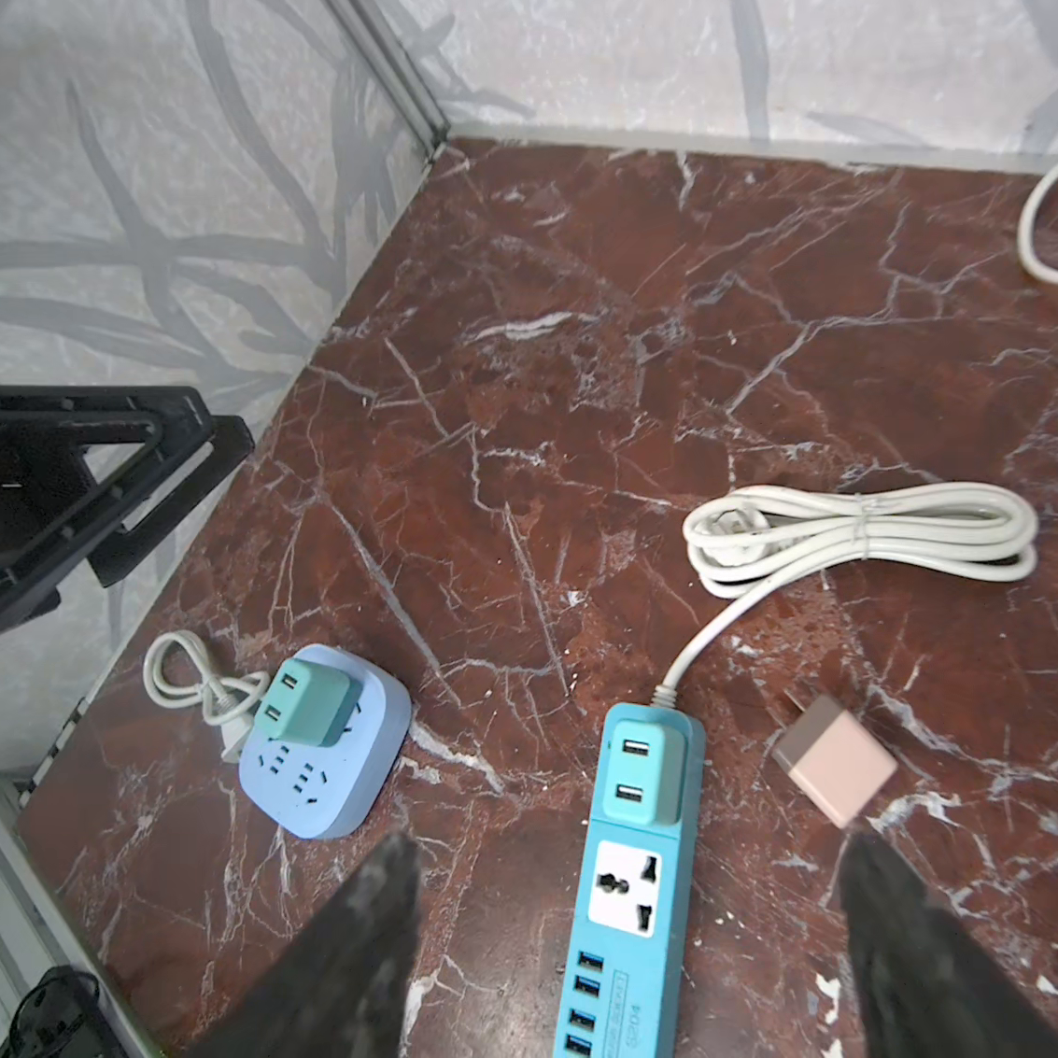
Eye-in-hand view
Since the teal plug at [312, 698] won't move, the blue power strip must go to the left in the image to meet it.
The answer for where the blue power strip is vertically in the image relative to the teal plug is down.
